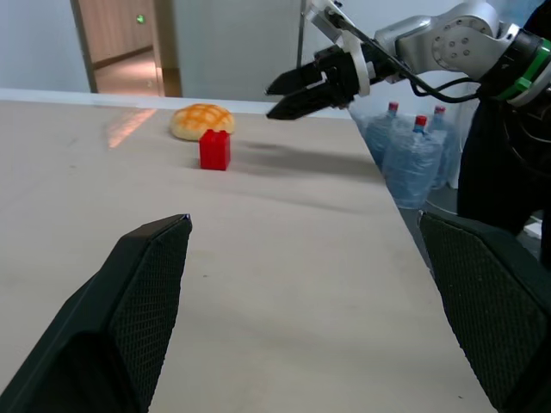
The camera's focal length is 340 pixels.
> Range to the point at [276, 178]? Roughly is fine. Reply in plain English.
It's 41 cm away.
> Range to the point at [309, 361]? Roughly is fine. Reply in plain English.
It's 20 cm away.
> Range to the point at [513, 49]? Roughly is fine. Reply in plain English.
It's 32 cm away.
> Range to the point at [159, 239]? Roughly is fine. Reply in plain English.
It's 8 cm away.
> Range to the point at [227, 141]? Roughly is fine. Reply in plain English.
It's 43 cm away.
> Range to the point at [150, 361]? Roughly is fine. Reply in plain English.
It's 7 cm away.
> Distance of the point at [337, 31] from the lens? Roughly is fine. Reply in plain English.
I'd estimate 35 cm.
